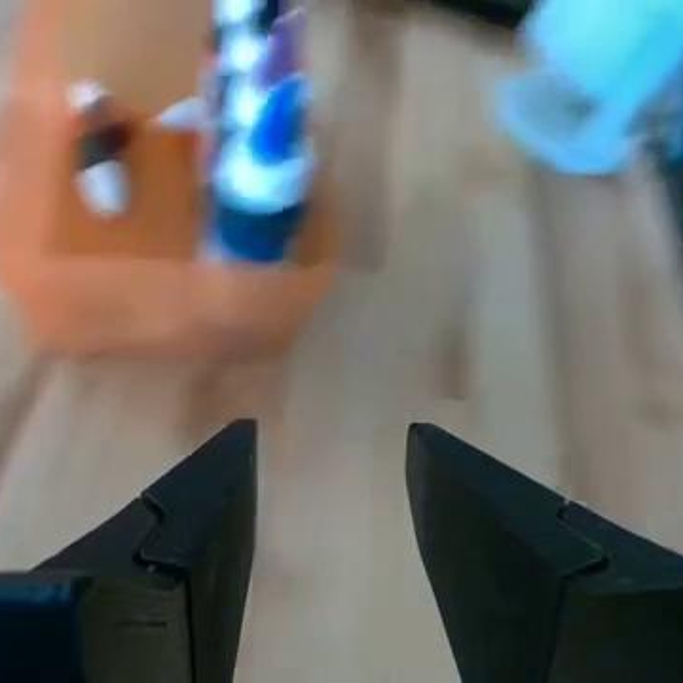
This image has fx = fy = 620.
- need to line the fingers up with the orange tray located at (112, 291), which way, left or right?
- Left.
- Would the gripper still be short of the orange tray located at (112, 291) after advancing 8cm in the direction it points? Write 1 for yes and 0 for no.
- 1
